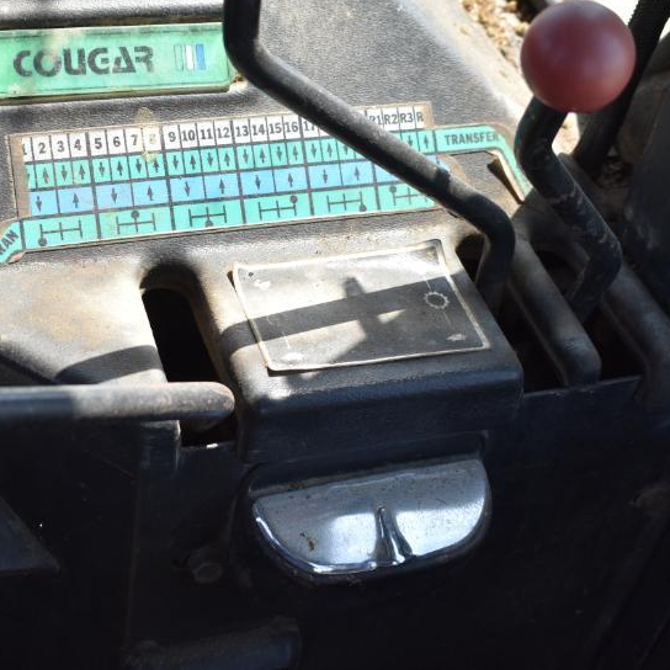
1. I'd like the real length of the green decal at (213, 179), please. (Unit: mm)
199 mm
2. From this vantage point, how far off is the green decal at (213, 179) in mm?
725 mm
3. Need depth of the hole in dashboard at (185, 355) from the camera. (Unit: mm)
752 mm
